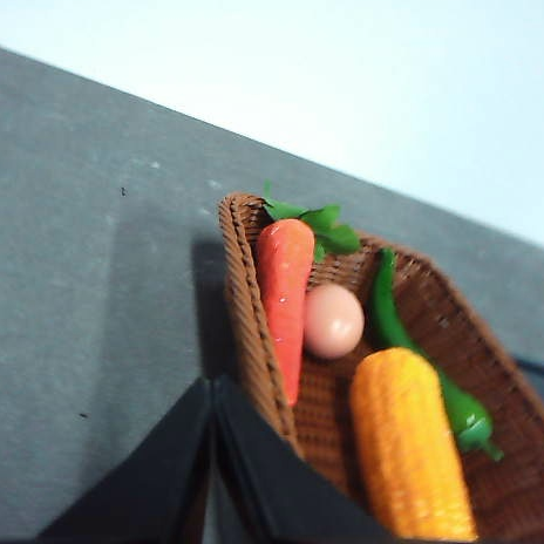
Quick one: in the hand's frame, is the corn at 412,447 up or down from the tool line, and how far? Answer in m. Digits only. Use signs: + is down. 0.10
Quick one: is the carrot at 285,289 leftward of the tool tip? nope
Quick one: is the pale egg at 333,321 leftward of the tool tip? nope
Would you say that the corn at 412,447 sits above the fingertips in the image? nope
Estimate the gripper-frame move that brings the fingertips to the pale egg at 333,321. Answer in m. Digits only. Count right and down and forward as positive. (0.08, 0.08, 0.20)
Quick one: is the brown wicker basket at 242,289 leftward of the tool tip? nope
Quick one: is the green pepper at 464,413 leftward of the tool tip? nope
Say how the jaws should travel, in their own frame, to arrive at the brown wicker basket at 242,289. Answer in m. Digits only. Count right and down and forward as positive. (0.01, 0.04, 0.16)
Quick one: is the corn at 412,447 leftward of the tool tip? nope
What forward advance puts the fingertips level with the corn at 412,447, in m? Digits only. 0.10
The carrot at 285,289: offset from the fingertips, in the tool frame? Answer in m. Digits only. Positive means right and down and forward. (0.04, 0.06, 0.20)
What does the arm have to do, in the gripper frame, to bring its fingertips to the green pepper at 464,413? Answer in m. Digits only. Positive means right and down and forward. (0.14, 0.12, 0.15)
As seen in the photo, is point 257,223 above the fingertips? yep
